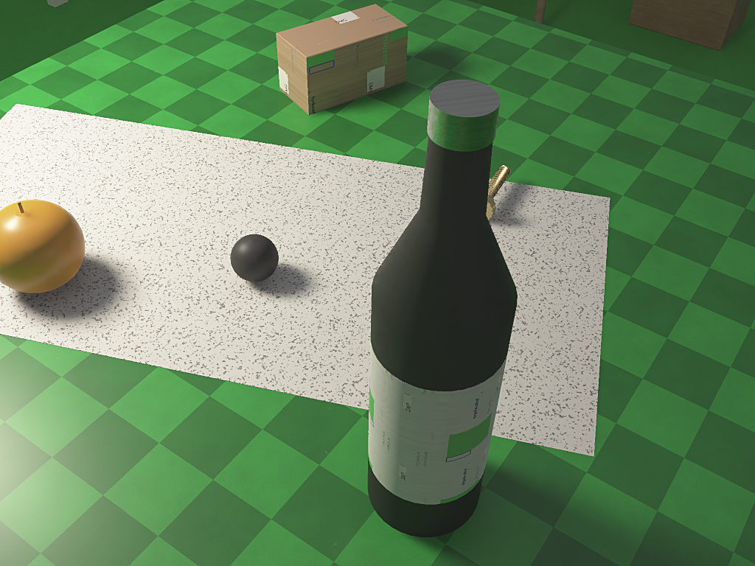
- Please report the distance between the lens and the ball located at (254,258). In cm, please. Digits only.
= 67.1
- Give me the depth of the bottle located at (440,329). In cm, please. Digits only.
= 40.1
- depth from camera for the surface at (96,516)
In cm, please. Digits only.
= 53.9
- The box located at (342,57) is less than 140 cm from camera, true? True or false?
= true
- Give the depth of the surface at (503,398) relative to the camera. In cm, please. Digits only.
= 61.6
- Which is further off, the surface at (418,486) or the surface at (517,318)?
= surface at (517,318)
- please estimate depth for the surface at (319,109)
In cm, please. Digits only.
= 88.7
